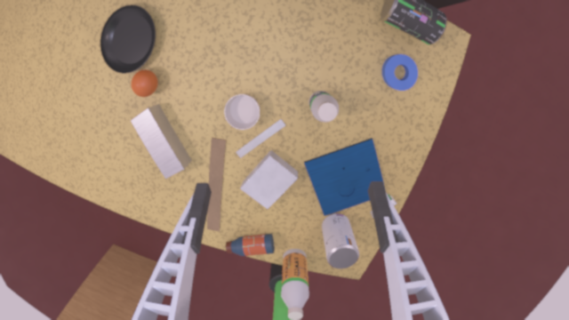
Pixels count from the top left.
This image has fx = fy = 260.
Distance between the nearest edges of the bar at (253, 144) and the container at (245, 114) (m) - 0.03 m
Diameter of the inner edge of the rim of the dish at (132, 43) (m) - 0.14 m
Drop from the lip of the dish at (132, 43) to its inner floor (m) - 0.02 m
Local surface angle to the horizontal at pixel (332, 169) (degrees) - 0 deg
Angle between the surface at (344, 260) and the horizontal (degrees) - 0 deg
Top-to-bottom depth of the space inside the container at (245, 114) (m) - 0.03 m
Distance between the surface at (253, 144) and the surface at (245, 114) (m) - 0.06 m
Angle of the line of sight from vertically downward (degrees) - 21 deg
